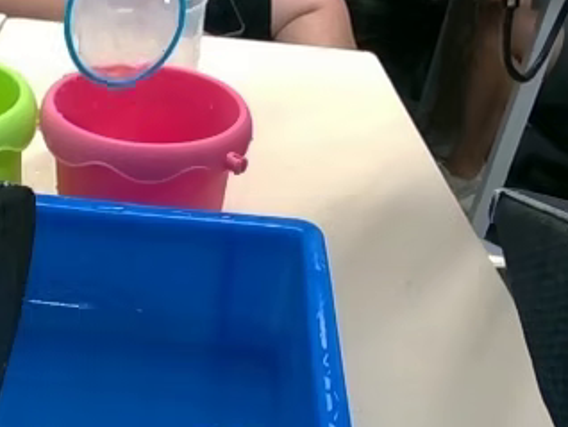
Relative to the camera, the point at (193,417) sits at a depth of 29.4 cm.
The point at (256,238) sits 30.8 cm from the camera.
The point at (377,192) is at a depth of 51.2 cm.
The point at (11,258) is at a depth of 8.5 cm.
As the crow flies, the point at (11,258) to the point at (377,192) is 43.8 cm.
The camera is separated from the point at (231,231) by 30.8 cm.
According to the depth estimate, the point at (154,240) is 31.0 cm from the camera.
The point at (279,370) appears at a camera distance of 31.0 cm.
